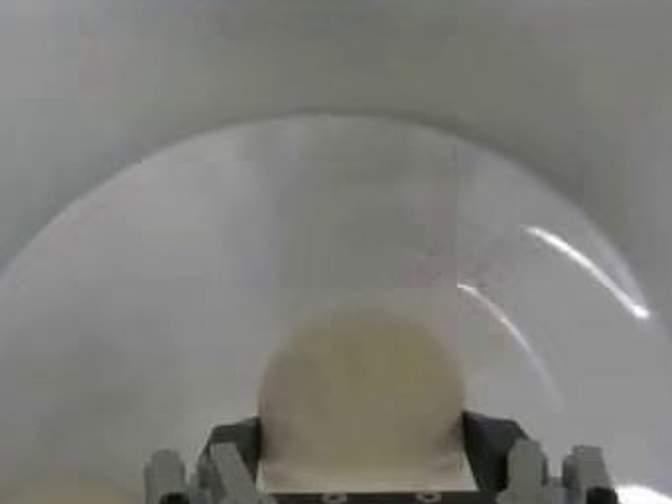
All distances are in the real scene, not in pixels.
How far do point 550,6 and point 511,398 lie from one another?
182 mm

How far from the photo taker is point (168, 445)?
0.857 feet

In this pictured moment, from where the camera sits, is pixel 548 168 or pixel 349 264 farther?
pixel 548 168

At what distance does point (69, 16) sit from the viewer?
26.9 cm

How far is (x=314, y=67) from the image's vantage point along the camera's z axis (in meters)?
0.286

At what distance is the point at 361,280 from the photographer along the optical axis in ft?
0.901

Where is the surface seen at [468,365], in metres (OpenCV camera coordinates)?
(0.057, 0.049, 0.281)

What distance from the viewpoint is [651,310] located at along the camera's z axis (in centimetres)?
30.4

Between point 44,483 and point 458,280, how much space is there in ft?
0.609

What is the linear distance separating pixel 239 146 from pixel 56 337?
0.100 metres

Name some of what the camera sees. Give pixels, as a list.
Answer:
- baozi (361, 382)

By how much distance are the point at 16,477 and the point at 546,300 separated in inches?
8.89

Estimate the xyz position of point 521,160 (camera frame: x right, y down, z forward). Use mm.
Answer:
(84, -41, 298)

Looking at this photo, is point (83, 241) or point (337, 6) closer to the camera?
point (83, 241)

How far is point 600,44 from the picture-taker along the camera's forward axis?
310mm

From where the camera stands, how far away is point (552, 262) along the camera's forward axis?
27.8 centimetres

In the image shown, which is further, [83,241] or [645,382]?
[645,382]

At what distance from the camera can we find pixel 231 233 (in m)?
0.261
